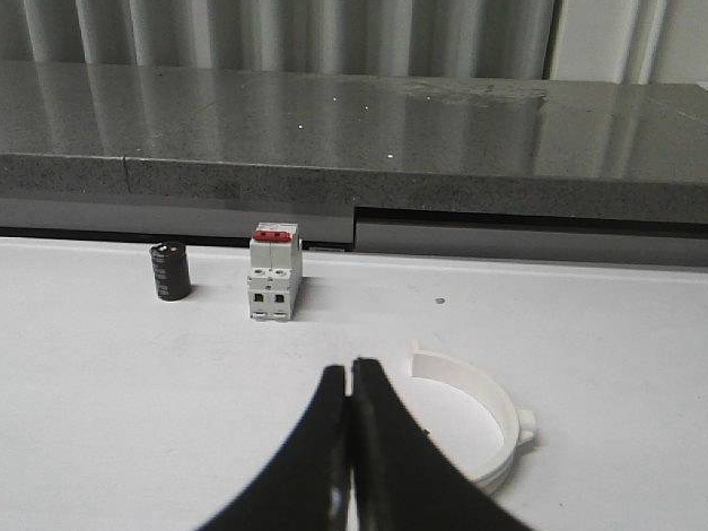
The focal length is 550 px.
| the point at column 492, row 36 camera distance | 100.6 cm |
| est. distance the point at column 78, row 255 to the point at column 701, row 224 | 64.2 cm |
| depth to the point at column 437, row 160 | 57.7 cm |
| the point at column 492, row 36 to the point at column 68, row 504 dist | 97.2 cm |
| range the point at column 246, row 473 to the point at column 363, row 402 | 26.9 cm |
| the point at column 701, row 224 vs the point at column 363, row 402 farther | The point at column 701, row 224 |
